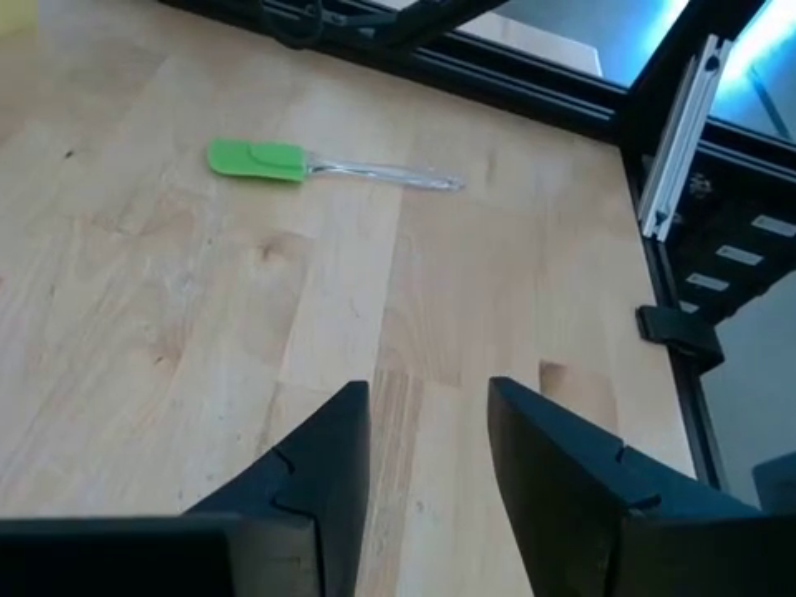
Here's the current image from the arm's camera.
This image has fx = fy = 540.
lateral offset of the green spatula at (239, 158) from the gripper fingers? Reply in plain English.
Roughly 9.6 cm to the left for the green spatula.

Self-check: in my camera frame, up or down to aim at the green spatula? Reply in plain English.
Go up to aim at the green spatula.

What distance is the green spatula from the camera at? Reply in plain English.
Estimated at 34.0 cm.

